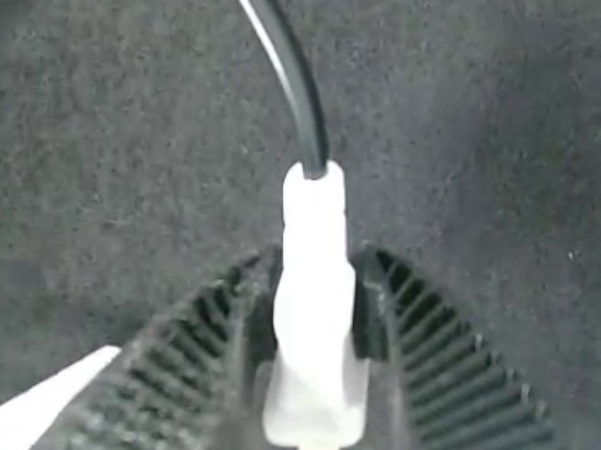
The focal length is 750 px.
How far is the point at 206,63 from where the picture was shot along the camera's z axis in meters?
0.18

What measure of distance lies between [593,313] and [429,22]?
0.08 m

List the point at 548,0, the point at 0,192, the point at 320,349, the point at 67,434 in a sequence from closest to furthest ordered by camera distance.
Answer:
1. the point at 67,434
2. the point at 320,349
3. the point at 548,0
4. the point at 0,192

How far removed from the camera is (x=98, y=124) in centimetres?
18.0

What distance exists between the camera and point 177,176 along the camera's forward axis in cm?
17.8

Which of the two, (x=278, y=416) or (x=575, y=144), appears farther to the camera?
(x=575, y=144)

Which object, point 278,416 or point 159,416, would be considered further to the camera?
point 278,416

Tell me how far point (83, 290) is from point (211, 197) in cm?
3.7

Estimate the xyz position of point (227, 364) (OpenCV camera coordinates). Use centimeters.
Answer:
(-0.9, 1.8, 10.1)

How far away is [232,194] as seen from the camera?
0.18 m

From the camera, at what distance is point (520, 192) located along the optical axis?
167 millimetres

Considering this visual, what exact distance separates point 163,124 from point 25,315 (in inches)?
2.16

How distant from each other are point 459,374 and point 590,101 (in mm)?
94

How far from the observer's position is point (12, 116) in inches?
7.20

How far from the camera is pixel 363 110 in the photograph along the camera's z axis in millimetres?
171

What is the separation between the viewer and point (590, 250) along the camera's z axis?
0.17 metres

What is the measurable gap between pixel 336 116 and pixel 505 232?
4.7 cm

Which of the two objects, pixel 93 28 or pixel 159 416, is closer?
pixel 159 416

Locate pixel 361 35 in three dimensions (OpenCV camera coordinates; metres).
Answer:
(0.014, -0.044, 0.170)

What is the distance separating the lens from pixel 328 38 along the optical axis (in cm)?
17.2

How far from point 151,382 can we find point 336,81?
0.10 metres

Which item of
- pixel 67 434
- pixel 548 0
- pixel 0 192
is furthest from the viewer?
pixel 0 192

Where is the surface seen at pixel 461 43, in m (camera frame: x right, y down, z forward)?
(0.037, -0.041, 0.167)
